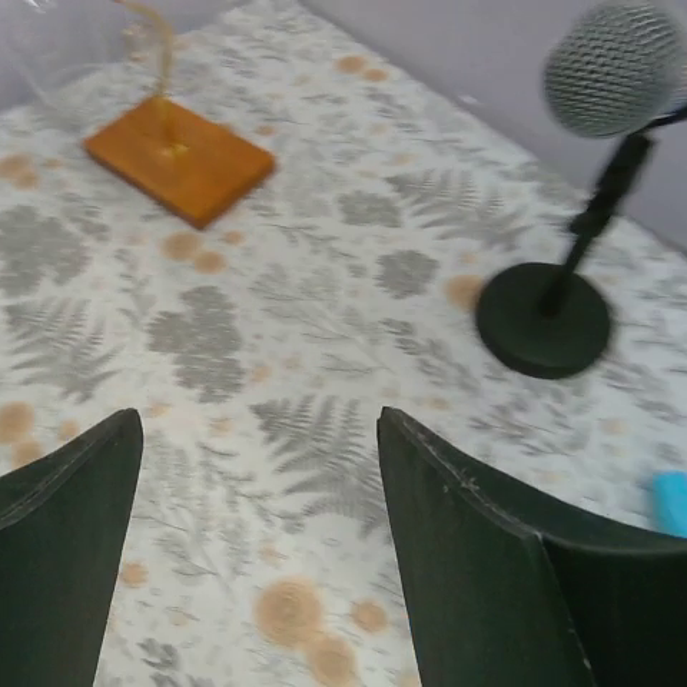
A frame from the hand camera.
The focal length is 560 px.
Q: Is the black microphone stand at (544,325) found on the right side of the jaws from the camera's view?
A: Yes.
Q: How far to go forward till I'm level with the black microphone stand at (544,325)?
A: 23.5 cm.
